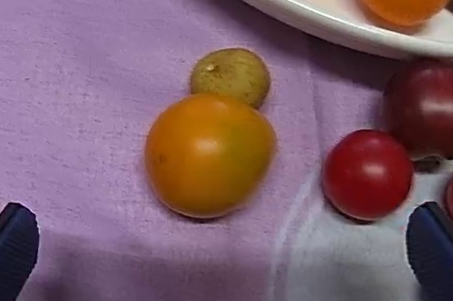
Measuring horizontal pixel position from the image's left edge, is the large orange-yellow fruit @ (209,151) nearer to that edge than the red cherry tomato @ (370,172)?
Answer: yes
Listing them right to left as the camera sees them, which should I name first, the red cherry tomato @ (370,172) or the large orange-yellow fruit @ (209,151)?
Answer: the red cherry tomato
